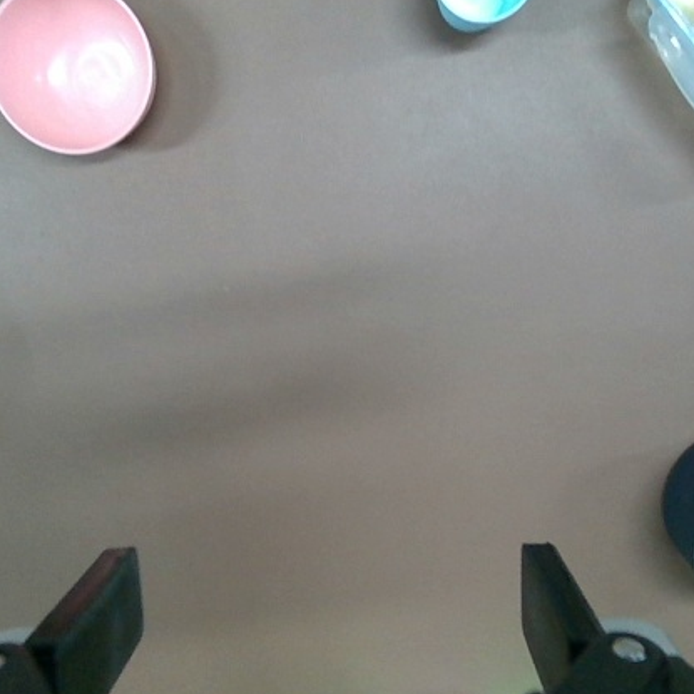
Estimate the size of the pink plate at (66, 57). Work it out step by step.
Physical size ≈ 13.7 cm
Opposite edges: (10, 122), (126, 7)
Size in the image = sqrt((126 - 10)^2 + (122 - 7)^2) = 163 px
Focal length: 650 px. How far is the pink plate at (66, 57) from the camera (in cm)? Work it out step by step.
Distance = focal length * physical size / size in the image = 650 * 13.7 / 163 = 54.6 cm
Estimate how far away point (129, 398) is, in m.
0.629
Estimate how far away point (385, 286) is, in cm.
59.6
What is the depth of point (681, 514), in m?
0.591
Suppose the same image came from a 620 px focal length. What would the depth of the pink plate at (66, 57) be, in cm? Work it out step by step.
Distance = focal length * physical size / size in the image = 620 * 13.7 / 163 = 52.1 cm
